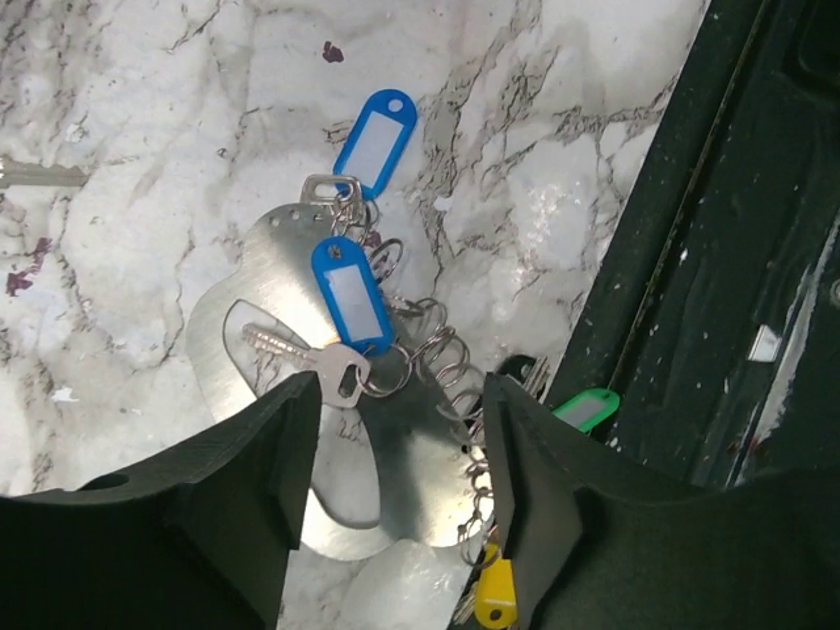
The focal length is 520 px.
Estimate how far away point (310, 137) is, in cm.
20.8
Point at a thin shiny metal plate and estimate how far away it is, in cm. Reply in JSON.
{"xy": [236, 289], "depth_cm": 20.3}
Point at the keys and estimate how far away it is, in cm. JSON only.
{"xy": [290, 345], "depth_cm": 20.5}
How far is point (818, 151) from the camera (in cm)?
23.2
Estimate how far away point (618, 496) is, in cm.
6.2
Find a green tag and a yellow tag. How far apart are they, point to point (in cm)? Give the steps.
Green tag: pixel (587, 406), depth ≈ 21.9 cm
Yellow tag: pixel (494, 601), depth ≈ 22.2 cm
Difference in the image plane ≈ 9.4 cm
Depth difference = 22.2 − 21.9 = 0.3 cm
Total distance = √(difference in the image plane² + depth difference²) = √(9.4² + 0.3²) = 9.4 cm
